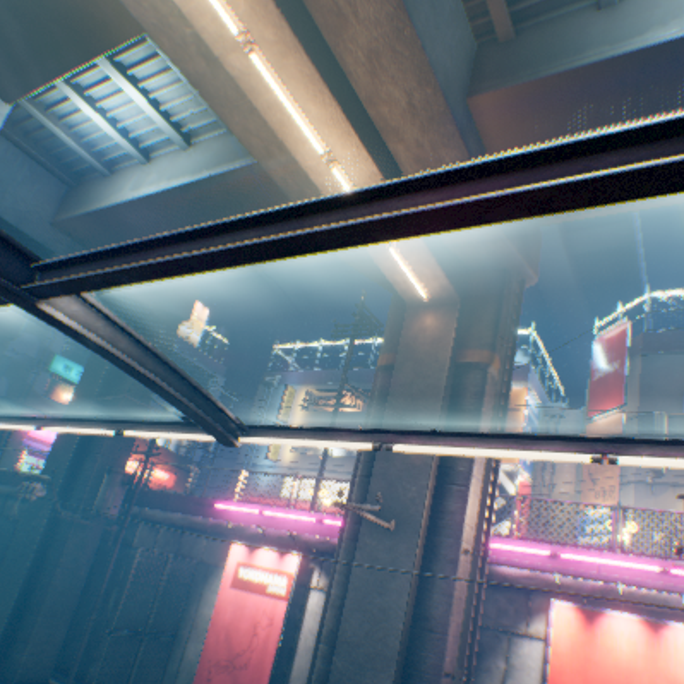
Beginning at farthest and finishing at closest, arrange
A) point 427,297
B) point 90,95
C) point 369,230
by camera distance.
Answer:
point 90,95, point 427,297, point 369,230

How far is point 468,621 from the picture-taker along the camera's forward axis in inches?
431

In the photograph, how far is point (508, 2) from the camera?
10862mm

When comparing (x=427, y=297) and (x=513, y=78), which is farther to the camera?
(x=427, y=297)

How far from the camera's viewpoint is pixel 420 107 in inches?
403

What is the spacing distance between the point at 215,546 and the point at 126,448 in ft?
18.2

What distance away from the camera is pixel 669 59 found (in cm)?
932

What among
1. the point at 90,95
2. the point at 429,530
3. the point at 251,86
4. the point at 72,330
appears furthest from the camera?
the point at 90,95

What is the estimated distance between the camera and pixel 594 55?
9.76 m

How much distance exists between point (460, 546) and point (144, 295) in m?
15.1

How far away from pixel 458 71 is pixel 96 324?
322 inches

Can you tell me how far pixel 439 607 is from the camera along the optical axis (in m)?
11.0

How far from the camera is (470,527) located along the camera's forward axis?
12.1 m

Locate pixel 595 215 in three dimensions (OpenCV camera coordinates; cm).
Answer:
(667, -323, 1467)

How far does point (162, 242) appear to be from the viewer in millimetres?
4366

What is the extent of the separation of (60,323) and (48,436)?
35859 millimetres

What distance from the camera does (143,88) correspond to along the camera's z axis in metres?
14.8

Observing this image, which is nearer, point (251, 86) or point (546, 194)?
point (546, 194)

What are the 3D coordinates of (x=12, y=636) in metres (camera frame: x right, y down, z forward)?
(-10.84, 9.77, 17.37)

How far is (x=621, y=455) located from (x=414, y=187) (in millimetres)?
3306

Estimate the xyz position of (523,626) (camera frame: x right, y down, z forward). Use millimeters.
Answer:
(4272, 6691, 11986)

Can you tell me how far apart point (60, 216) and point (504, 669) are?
18355 mm

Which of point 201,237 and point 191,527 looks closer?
point 201,237
